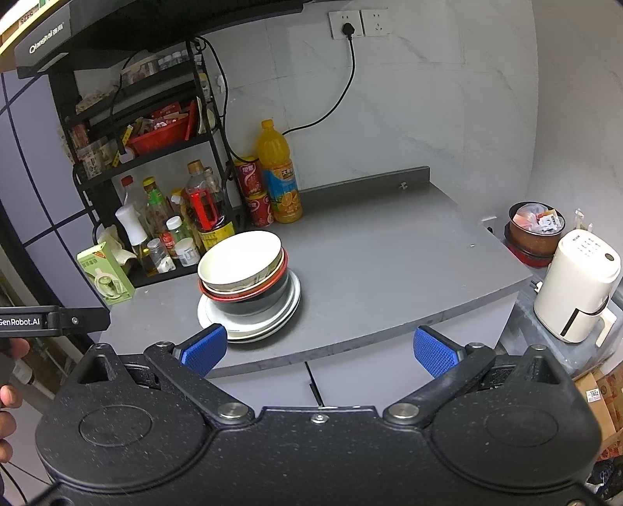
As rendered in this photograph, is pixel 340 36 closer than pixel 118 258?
Yes

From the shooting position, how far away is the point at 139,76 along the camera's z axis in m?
0.459

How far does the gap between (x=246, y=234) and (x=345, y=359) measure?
297 mm

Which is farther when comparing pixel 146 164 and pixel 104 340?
pixel 146 164

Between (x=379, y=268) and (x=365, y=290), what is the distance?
0.067m

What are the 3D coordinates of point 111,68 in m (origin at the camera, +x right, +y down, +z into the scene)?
(-0.542, -0.497, 0.488)

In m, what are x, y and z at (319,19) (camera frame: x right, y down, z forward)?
(0.001, -0.611, 0.556)

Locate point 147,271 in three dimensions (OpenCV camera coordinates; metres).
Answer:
(-0.461, 0.036, 0.682)

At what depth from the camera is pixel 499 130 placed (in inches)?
31.86

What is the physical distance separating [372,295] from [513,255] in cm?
33.5

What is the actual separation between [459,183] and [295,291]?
29.04 inches

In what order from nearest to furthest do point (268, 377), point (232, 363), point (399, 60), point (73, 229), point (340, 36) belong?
point (232, 363) < point (268, 377) < point (340, 36) < point (399, 60) < point (73, 229)

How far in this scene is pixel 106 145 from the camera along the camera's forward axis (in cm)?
57.6

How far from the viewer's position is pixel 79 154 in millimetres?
506

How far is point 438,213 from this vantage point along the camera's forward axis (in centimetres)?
70.7

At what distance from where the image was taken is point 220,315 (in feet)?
1.594

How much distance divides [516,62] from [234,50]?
92.1cm

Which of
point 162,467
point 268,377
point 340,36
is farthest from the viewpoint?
point 340,36

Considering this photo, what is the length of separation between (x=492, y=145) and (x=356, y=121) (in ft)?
1.713

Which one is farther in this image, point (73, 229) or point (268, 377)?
point (73, 229)

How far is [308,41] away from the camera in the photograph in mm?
589

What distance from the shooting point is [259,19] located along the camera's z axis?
0.523 meters

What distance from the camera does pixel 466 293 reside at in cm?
48.6
